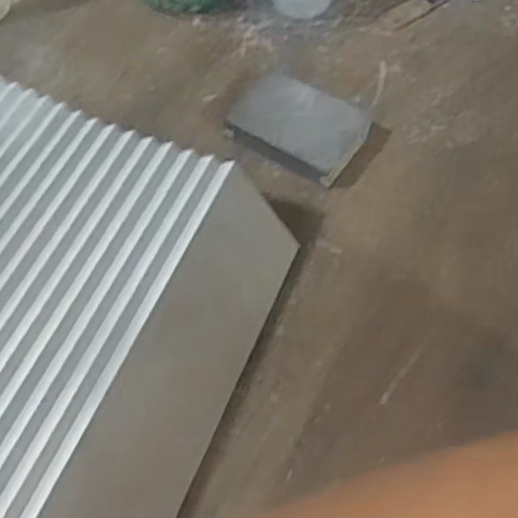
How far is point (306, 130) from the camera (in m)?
0.543
